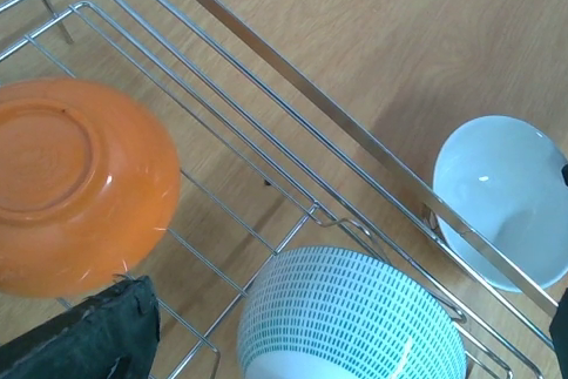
To back away from the orange bowl at x=80, y=178, should the gripper move toward the right or left side of the image?
right
After a quarter turn to the right, which edge would the rack at x=142, y=44 be closer to, the bottom or top?
top
